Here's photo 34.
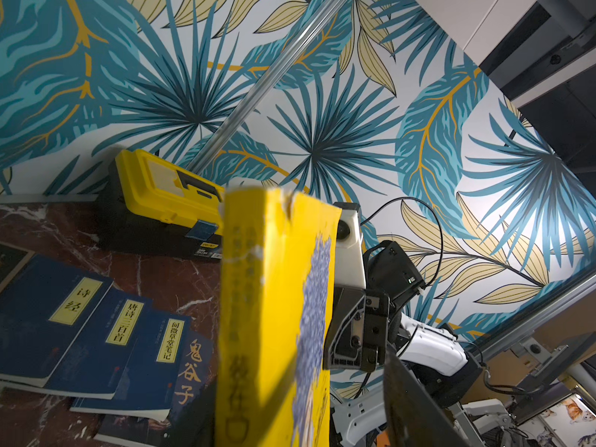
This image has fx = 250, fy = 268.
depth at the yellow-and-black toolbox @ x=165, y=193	22.0in.
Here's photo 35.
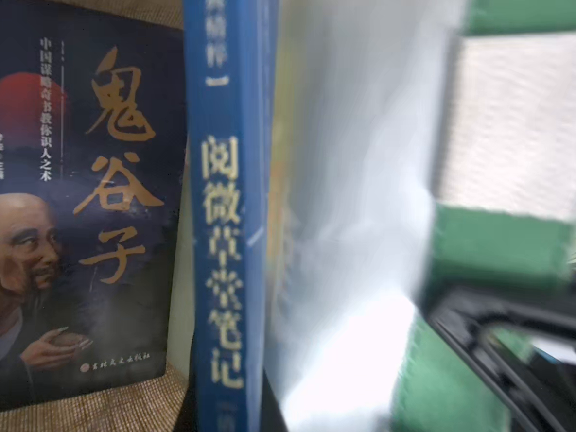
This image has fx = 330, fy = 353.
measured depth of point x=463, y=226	3.8in.
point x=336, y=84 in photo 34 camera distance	29.8in.
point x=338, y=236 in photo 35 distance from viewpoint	4.4in.
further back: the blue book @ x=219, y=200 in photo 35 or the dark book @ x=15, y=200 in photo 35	The dark book.
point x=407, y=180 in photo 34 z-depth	28.7in.
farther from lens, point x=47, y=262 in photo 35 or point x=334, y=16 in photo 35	Point x=47, y=262 in photo 35.
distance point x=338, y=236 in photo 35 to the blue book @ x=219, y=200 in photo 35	2.9in.
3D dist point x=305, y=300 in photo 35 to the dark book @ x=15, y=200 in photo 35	6.0in.
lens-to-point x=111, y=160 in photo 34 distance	25.3in.
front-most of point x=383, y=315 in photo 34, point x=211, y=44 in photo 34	Point x=383, y=315 in photo 34.
